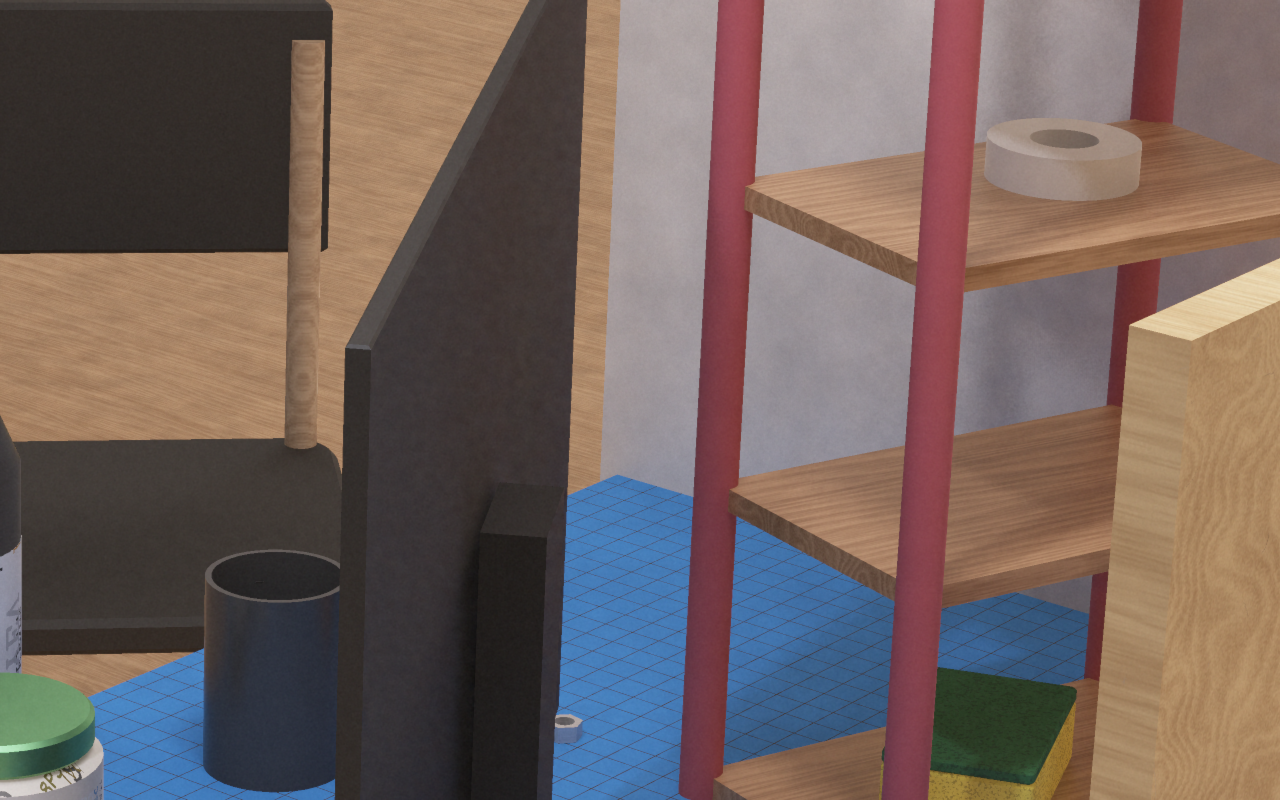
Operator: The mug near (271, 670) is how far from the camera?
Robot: 2.07 metres
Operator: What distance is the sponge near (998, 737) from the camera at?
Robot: 2.06 metres
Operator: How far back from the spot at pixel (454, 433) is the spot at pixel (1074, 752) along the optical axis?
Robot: 0.59 metres
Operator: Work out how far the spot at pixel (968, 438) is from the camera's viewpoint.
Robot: 2.13 metres
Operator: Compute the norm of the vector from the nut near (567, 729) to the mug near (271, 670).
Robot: 0.17 metres
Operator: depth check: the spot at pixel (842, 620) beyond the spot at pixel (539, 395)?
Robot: yes
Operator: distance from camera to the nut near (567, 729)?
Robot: 2.15 metres
